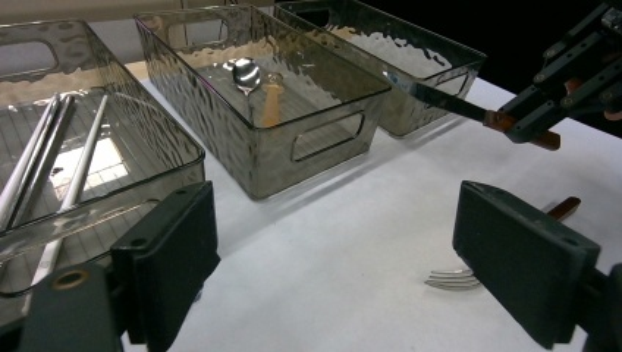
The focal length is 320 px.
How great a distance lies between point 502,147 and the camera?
0.394 metres

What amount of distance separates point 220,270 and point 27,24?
0.299m

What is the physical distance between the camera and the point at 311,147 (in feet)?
1.101

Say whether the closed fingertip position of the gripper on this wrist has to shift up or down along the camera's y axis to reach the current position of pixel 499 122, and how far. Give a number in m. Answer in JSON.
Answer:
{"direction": "up", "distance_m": 0.053}

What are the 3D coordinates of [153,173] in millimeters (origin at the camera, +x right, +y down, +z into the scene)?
(-139, -2, 280)

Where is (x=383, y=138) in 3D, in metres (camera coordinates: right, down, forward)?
(0.085, -0.044, 0.372)

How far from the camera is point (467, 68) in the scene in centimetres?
37.9

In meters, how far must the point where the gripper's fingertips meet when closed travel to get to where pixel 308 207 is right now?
0.167

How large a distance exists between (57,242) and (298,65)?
0.305 m

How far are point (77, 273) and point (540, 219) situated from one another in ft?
0.322

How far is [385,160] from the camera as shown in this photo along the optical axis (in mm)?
343

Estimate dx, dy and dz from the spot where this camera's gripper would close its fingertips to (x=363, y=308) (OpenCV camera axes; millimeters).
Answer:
(26, 83, 103)

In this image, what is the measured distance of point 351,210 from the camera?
28.3cm

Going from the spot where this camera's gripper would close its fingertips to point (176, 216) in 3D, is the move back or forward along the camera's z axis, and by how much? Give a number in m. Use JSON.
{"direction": "back", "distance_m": 0.037}

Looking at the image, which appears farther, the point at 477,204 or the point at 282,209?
the point at 282,209

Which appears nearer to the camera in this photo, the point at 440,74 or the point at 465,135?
the point at 440,74

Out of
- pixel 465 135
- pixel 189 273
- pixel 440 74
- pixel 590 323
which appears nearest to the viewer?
pixel 590 323

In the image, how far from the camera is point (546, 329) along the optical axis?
6.6 cm

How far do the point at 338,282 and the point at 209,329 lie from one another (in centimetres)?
9.1

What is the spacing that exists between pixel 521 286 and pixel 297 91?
0.380 metres

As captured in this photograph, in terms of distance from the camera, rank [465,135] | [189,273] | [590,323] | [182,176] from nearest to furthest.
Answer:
[590,323] → [189,273] → [182,176] → [465,135]

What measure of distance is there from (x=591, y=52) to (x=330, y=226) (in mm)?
246

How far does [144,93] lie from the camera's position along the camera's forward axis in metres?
0.245

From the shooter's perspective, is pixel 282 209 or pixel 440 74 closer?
pixel 282 209

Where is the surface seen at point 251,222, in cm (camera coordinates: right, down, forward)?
(-4.8, 3.7, 25.8)

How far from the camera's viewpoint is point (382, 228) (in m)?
0.272

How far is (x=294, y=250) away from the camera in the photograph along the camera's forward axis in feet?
0.801
